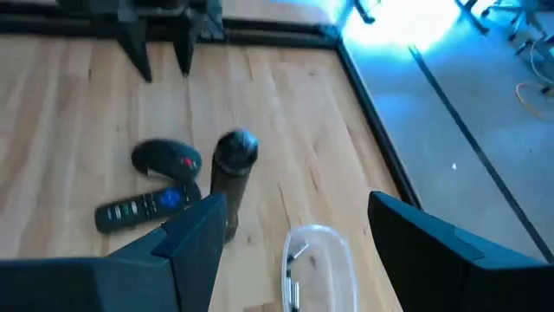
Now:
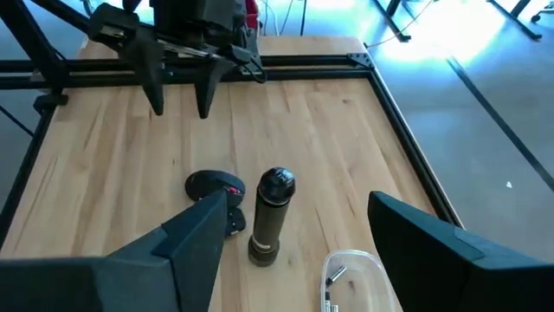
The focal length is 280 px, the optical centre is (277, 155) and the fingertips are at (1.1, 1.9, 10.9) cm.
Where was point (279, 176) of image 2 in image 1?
[239, 141]
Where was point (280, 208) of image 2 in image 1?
[239, 178]
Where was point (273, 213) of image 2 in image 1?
[232, 185]
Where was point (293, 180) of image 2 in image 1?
[256, 146]
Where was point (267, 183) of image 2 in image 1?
[225, 147]
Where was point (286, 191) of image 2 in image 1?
[246, 158]
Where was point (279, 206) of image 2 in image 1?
[238, 176]
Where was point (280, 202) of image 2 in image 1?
[239, 170]
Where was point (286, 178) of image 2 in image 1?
[247, 143]
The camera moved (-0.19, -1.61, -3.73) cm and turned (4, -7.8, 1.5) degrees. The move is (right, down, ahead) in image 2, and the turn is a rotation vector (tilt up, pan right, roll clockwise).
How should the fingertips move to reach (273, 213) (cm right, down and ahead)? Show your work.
Match in image 1: (232, 185)
Lens distortion: small
Corrected for the turn = (232, 185) rotated by (-4, 7.8, -1.5) degrees = (271, 205)
Parallax in y = 205 - 213 = -8 px, too small to triangulate
Depth ~ 28.4 cm
Right of the camera = (x - centre x) * depth / focal length = (273 - 277) * 28.4 / 280 = -0.4 cm
Down from the camera = (y - centre y) * depth / focal length = (213 - 155) * 28.4 / 280 = 5.9 cm
From the fingertips = (right, down, depth) - fingertips = (-0.4, 5.9, 28.4) - (1.1, 1.9, 10.9) = (-1.5, 4.0, 17.5) cm
Is that point where the fingertips would close? no
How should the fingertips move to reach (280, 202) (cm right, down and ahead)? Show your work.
Match in image 1: (239, 170)
Lens distortion: small
Corrected for the turn = (239, 170) rotated by (-4, 7.8, -1.5) degrees = (278, 190)
Parallax in y = 190 - 202 = -12 px
Pixels from centre = 190 - 155 = 35 px
Depth = (focal length * move down - pixels from centre * move ahead) / parallax = (280 * (-1.61) - 35 * (-3.73)) / (-12) = (-450.8 - (-130.55)) / (-12) = -320.25 / (-12) = 26.7 cm
Right of the camera = (x - centre x) * depth / focal length = (280 - 277) * 26.7 / 280 = 0.3 cm
Down from the camera = (y - centre y) * depth / focal length = (202 - 155) * 26.7 / 280 = 4.5 cm
From the fingertips = (right, down, depth) - fingertips = (0.3, 4.5, 26.7) - (1.1, 1.9, 10.9) = (-0.8, 2.6, 15.8) cm
Is that point where the fingertips would close? no
